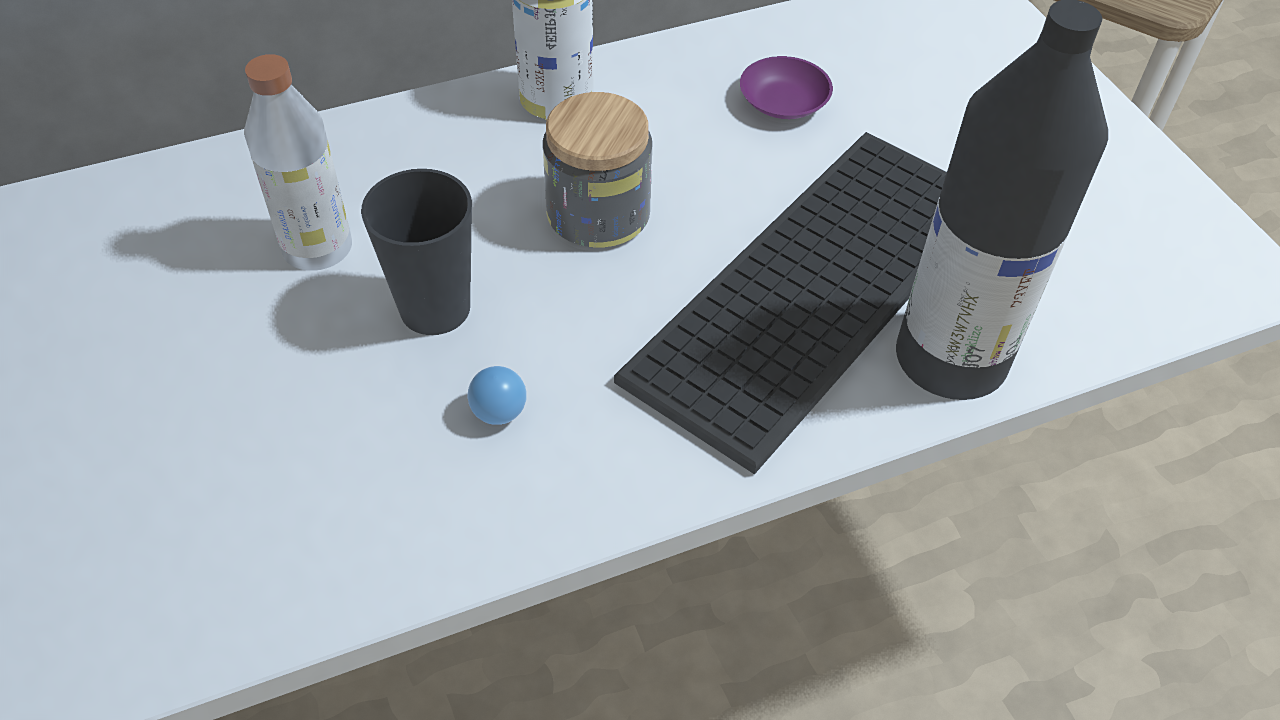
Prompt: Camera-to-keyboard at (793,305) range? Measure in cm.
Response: 92.3

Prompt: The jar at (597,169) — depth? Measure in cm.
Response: 91.0

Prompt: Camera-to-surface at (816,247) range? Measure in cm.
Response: 96.7

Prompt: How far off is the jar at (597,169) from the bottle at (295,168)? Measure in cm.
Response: 22.6

